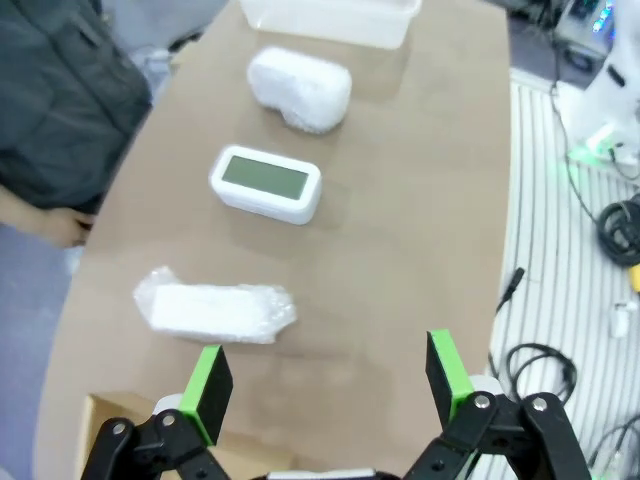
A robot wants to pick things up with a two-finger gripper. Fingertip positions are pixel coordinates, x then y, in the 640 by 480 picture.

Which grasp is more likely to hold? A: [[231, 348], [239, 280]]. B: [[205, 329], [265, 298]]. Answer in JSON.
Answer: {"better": "A", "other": "too_narrow"}

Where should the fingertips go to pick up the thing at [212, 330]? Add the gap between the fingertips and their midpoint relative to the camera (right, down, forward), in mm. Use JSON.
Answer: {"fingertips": [[212, 348], [226, 281]], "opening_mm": 78, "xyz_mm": [-119, 78, 398]}

